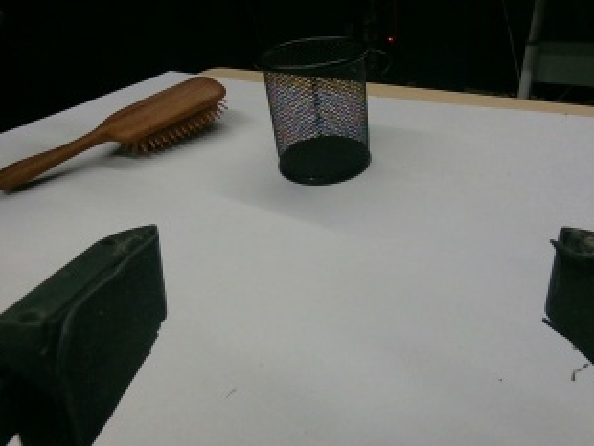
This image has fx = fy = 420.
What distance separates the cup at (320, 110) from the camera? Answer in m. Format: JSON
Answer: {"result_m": 0.308}
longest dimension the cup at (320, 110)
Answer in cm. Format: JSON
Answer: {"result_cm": 12.5}
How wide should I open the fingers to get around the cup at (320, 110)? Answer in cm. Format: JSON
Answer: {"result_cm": 7.6}
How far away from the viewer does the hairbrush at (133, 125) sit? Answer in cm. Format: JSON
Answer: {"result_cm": 41.1}
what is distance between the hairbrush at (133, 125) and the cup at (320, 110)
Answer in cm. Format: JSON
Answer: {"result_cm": 21.2}
